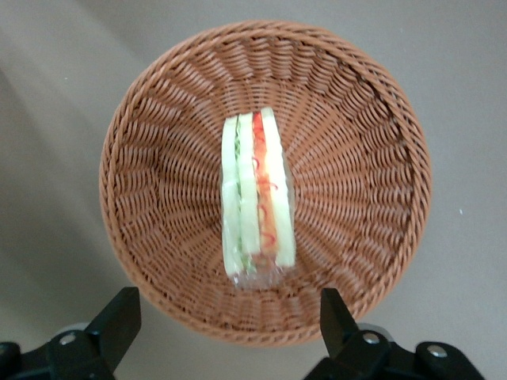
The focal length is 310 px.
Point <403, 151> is 4.9 cm above the table.
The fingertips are 16.9 cm off the table.
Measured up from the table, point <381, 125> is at 3.6 cm.
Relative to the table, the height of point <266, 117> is 4.3 cm.
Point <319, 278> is 1.7 cm above the table.
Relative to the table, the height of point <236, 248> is 12.2 cm.
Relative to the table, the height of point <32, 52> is 0.0 cm.
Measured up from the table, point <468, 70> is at 0.0 cm.
